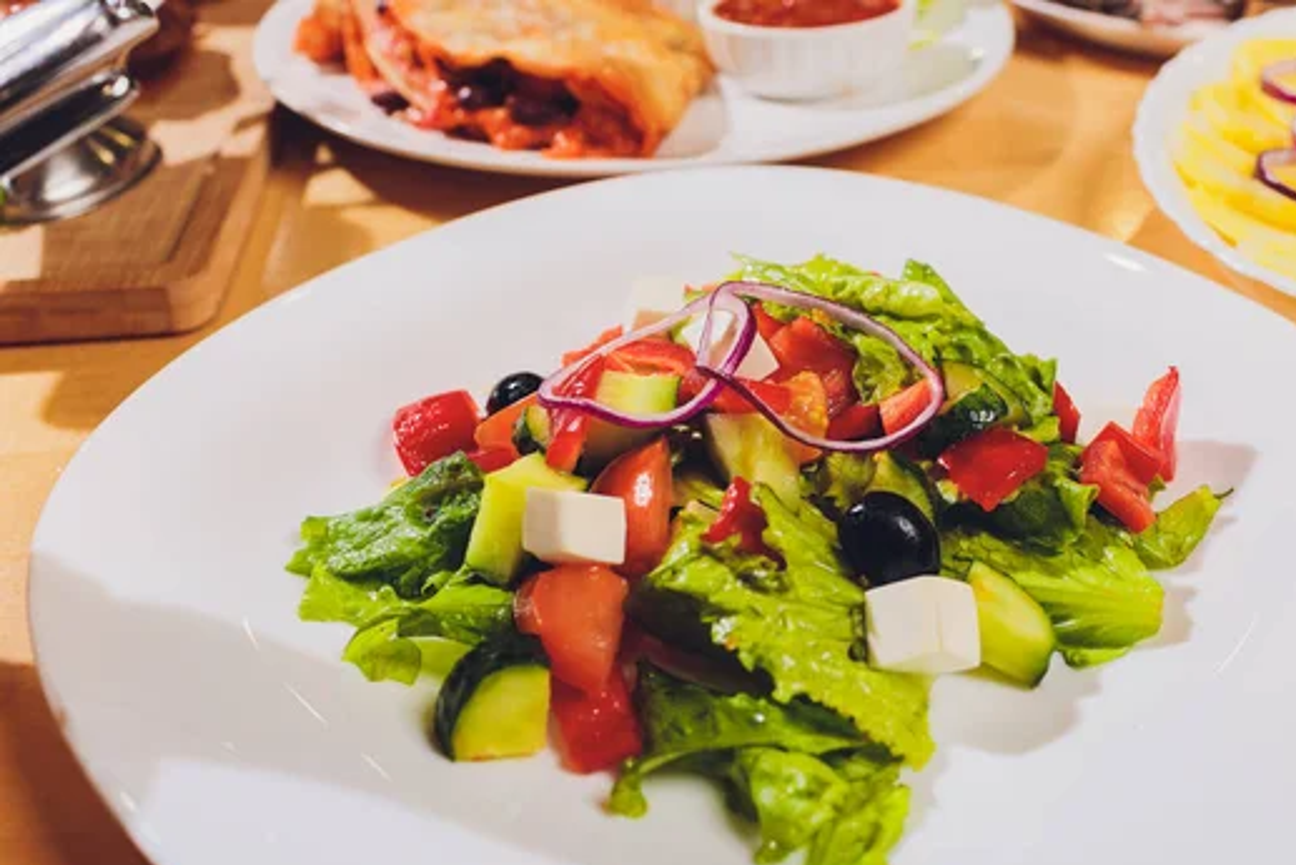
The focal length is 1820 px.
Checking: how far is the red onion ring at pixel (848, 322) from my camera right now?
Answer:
402 millimeters
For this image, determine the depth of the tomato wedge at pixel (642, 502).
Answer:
364 millimeters
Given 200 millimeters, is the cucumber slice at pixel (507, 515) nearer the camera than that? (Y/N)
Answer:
N
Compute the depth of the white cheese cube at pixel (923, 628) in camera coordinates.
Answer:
337 millimeters
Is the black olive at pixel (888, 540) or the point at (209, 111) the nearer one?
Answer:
the black olive at pixel (888, 540)
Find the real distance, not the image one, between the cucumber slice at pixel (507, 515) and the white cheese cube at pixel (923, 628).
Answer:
86 millimeters
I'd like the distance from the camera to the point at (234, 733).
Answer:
327 millimeters
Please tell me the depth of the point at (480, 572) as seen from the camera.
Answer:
363 millimeters
